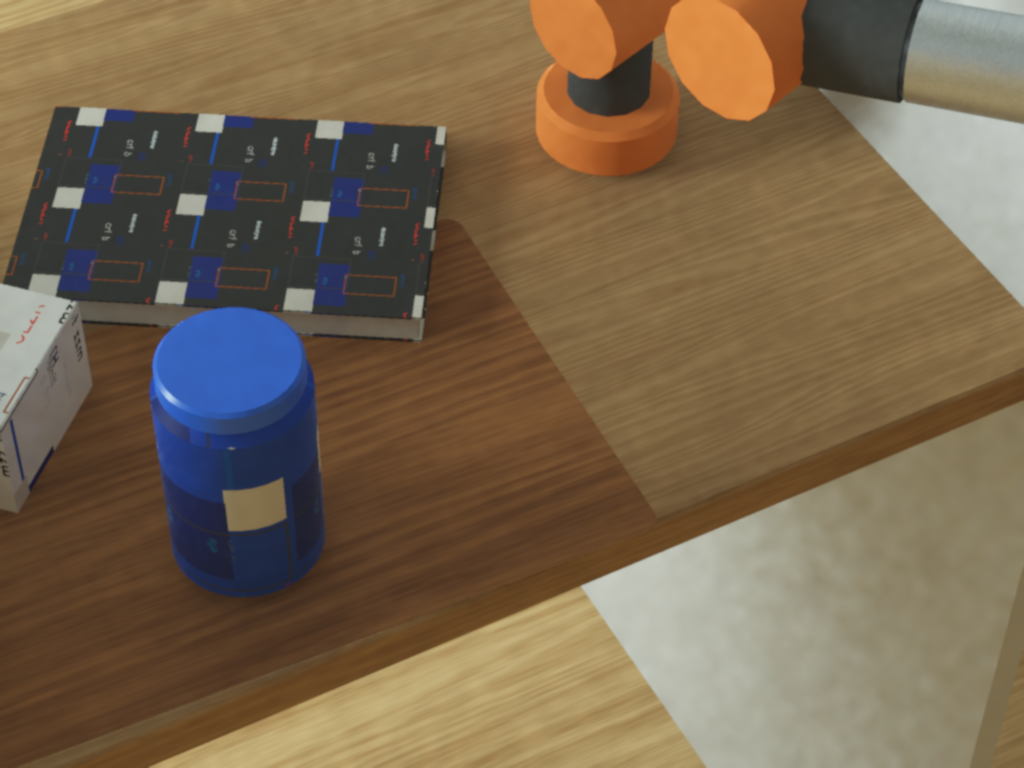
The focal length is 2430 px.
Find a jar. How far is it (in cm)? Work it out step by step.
Position in the image: (239, 451)
Edge pixels: (159, 458), (318, 445)
Size in the image = √((318 − 159)² + (458 − 445)²) = 160 px
Physical size ≈ 7.8 cm
Distance = focal length × physical size ÷ size in the image = 2430 × 7.8 ÷ 160 = 118.5 cm
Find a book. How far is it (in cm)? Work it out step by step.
Position in the image: (234, 220)
Edge pixels: (24, 211), (435, 234)
Size in the image = √((435 − 24)² + (234 − 211)²) = 412 px
Physical size ≈ 23.9 cm
Distance = focal length × physical size ÷ size in the image = 2430 × 23.9 ÷ 412 = 141.0 cm
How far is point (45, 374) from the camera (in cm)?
127.1
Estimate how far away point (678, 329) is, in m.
1.376
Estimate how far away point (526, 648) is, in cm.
220.5
